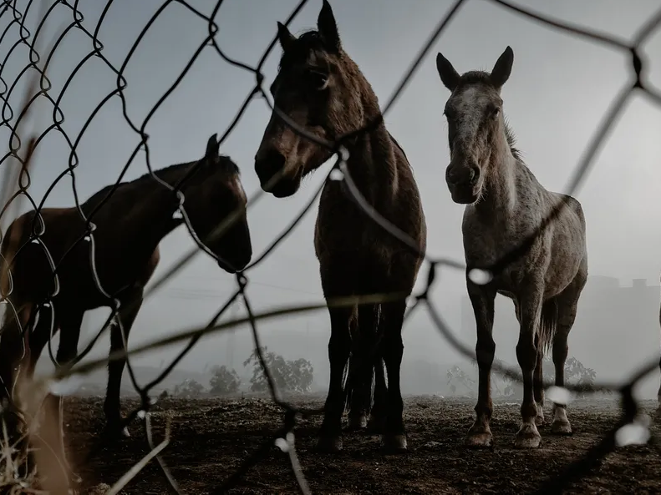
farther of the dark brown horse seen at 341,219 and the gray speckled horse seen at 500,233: gray speckled horse
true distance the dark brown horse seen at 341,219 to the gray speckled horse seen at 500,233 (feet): 3.0
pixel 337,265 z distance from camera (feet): 10.7
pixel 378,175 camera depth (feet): 10.6
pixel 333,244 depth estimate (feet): 10.7
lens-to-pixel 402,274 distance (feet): 10.5
